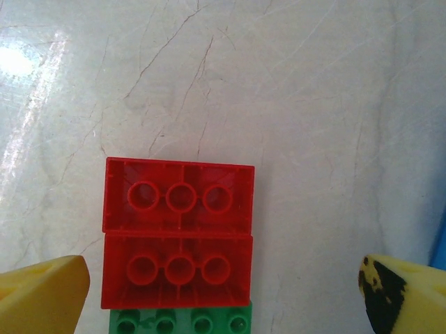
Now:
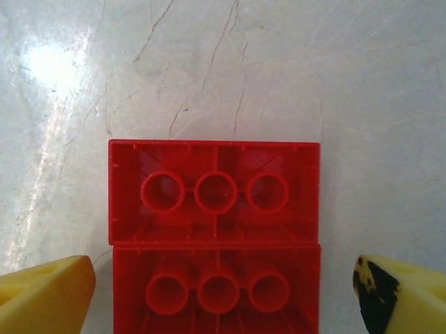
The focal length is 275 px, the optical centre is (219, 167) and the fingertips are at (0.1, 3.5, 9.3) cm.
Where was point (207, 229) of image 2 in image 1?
[173, 224]
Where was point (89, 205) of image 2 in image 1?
[83, 204]
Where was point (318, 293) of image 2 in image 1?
[249, 271]
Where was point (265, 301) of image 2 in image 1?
[213, 276]
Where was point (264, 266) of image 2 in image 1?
[213, 251]
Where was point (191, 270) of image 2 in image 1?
[160, 254]
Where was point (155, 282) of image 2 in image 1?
[134, 260]
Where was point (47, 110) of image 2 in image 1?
[54, 130]
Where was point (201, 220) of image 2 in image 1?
[169, 218]
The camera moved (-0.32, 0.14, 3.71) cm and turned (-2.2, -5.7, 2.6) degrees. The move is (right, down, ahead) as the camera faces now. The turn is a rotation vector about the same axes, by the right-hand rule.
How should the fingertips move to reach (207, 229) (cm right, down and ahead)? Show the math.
In image 1: (173, 224)
Lens distortion: small
With the camera's turn undone = (173, 224) rotated by (2.2, 5.7, -2.6) degrees = (203, 214)
Disparity in y = 214 - 229 = -15 px
Pixels from centre = 214 - 167 = 47 px
Depth = (focal length * move down - pixels from centre * move ahead) / disparity = (275 * 0.14 - 47 * 3.71) / (-15) = (38.5 - 174.37) / (-15) = -135.87 / (-15) = 9.1 cm
Right of the camera = (x - centre x) * depth / focal length = (207 - 219) * 9.1 / 275 = -0.4 cm
Down from the camera = (y - centre y) * depth / focal length = (229 - 167) * 9.1 / 275 = 2.1 cm
Offset = (right, down, depth) - fingertips = (-0.4, 2.1, 9.1) - (0.1, 3.5, 9.3) = (-0.5, -1.4, -0.2) cm
Between the fingers? maybe
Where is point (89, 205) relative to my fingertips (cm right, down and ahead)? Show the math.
In image 1: (83, 204)
Lens distortion: small
With the camera's turn undone = (83, 204) rotated by (2.2, 5.7, -2.6) degrees = (118, 197)
Disparity in x = 118 - 89 = 29 px
Pixels from centre = 118 - 219 = -101 px
Depth = (focal length * move right - pixels from centre * move ahead) / disparity = (275 * (-0.32) - (-101) * 3.71) / 29 = (-88 - (-374.71)) / 29 = 286.71 / 29 = 9.9 cm
Right of the camera = (x - centre x) * depth / focal length = (89 - 219) * 9.9 / 275 = -4.7 cm
Down from the camera = (y - centre y) * depth / focal length = (205 - 167) * 9.9 / 275 = 1.4 cm
Offset = (right, down, depth) - fingertips = (-4.7, 1.4, 9.9) - (0.1, 3.5, 9.3) = (-4.8, -2.1, 0.6) cm
Between the fingers? maybe
